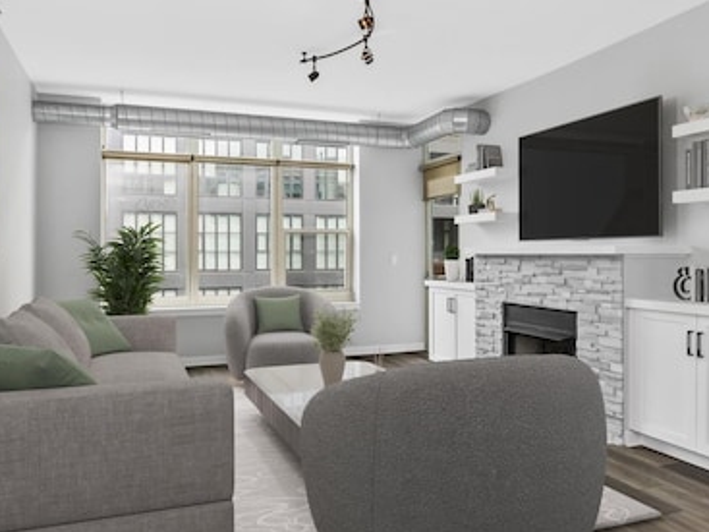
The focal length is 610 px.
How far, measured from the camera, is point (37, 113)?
5.45 meters

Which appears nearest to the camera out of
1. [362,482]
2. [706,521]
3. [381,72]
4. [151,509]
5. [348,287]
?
[362,482]

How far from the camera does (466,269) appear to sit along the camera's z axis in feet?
19.8

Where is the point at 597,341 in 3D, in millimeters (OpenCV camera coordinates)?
(1572, 485, 3957)

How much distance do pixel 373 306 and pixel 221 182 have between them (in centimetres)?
225

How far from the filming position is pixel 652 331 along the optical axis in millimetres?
3664

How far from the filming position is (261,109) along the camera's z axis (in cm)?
629

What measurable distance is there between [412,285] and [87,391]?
216 inches

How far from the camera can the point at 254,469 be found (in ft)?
10.9

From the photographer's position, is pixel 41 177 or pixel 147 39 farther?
pixel 41 177

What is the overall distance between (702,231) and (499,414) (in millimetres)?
2797

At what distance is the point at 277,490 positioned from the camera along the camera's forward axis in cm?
301

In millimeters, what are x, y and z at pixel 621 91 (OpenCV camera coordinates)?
(1940, -1268, 4430)

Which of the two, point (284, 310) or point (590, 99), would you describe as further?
point (284, 310)

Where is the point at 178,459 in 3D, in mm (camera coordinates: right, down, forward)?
(-614, 673, 2129)

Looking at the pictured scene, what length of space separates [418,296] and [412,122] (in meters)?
2.05

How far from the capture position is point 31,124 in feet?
18.0

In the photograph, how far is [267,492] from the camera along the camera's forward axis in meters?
2.99

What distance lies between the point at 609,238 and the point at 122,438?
366cm

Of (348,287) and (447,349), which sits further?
(348,287)

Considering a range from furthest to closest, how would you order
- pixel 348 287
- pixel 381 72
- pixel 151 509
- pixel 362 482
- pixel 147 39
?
pixel 348 287 > pixel 381 72 > pixel 147 39 > pixel 151 509 > pixel 362 482

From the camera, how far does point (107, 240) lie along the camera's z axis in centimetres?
624

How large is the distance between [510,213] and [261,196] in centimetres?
286
